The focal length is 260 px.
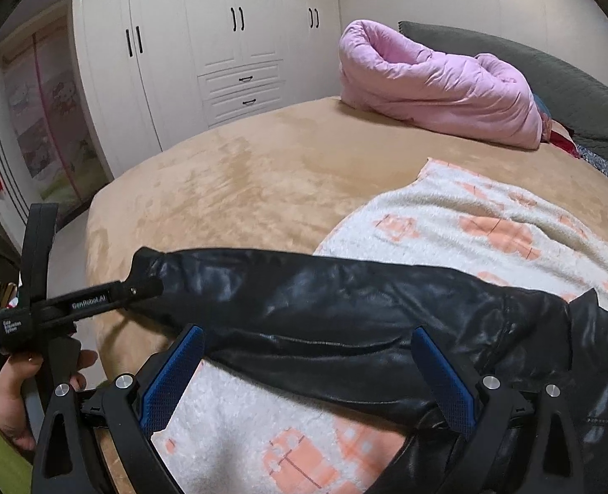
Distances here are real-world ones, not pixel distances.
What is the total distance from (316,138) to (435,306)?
0.58 m

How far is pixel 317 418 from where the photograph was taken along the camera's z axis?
165 millimetres

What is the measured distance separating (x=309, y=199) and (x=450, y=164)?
343mm

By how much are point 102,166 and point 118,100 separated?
45.3cm

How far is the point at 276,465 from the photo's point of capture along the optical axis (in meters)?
0.14

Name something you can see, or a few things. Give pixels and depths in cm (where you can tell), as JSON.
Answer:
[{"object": "black leather jacket", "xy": [581, 358]}, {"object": "grey headboard", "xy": [581, 87]}, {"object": "white blanket", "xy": [456, 225], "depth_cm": 33.2}, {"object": "rolled pink quilt", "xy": [435, 87], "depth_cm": 60.6}]

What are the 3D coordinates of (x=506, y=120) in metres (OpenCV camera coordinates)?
(0.673, -0.433, 0.574)

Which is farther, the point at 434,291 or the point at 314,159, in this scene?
the point at 314,159

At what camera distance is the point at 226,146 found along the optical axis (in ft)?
2.27

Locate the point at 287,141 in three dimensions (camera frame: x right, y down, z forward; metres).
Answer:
(-0.046, -0.290, 0.660)

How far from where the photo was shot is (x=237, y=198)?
1.451 ft

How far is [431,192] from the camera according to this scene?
1.249ft

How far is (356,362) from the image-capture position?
187mm

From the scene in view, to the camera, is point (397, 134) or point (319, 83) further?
point (319, 83)

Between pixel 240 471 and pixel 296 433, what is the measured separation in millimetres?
58

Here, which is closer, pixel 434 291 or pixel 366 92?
pixel 434 291

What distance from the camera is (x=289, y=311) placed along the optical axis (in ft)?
0.77

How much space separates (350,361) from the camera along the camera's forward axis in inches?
7.40
